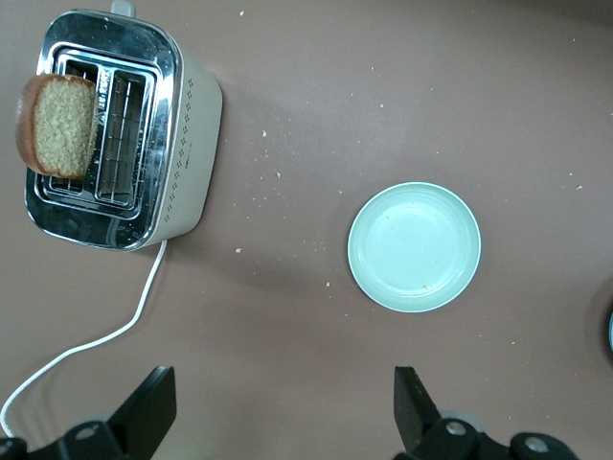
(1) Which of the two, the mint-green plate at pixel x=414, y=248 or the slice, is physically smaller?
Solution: The slice.
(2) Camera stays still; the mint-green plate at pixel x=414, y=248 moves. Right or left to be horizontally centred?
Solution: Left.
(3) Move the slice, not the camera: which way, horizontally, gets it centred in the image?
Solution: Right.
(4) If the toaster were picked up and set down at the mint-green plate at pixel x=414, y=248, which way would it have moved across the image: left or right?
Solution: Right.
